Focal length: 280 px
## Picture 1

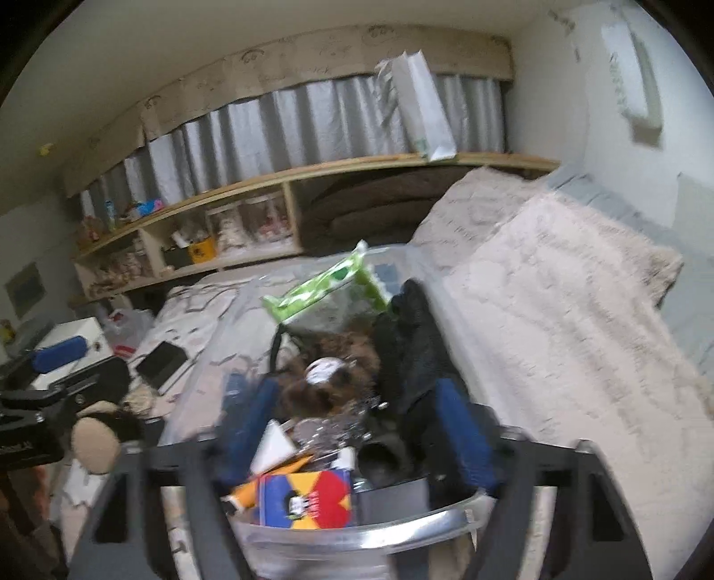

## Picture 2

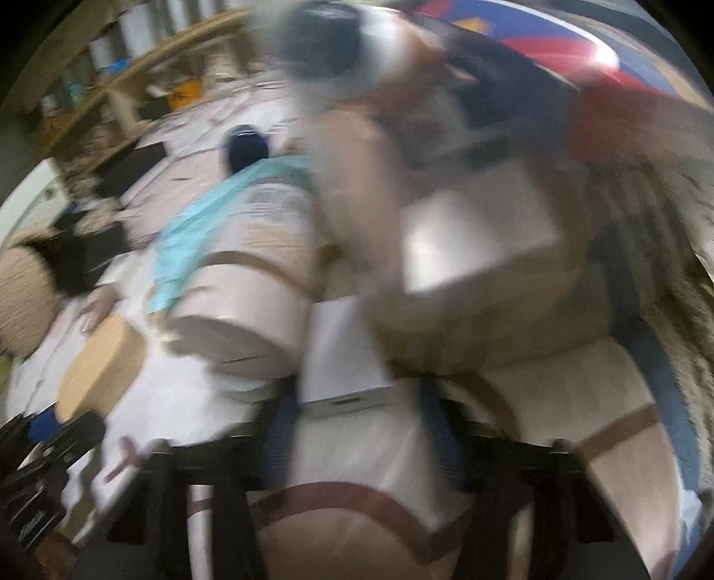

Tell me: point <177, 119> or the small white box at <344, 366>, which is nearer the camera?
the small white box at <344, 366>

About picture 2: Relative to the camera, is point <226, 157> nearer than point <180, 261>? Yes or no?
no

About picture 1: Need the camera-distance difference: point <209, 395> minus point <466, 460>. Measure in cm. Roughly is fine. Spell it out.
thirty-eight centimetres

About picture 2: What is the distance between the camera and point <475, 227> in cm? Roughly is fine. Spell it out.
six centimetres

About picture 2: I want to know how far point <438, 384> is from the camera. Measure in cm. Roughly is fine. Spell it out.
eleven centimetres

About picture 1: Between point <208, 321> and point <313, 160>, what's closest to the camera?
point <208, 321>

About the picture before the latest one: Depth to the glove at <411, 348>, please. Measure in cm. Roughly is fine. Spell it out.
twenty-six centimetres

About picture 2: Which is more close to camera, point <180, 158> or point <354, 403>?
point <354, 403>

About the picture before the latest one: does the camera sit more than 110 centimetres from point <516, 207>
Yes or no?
no

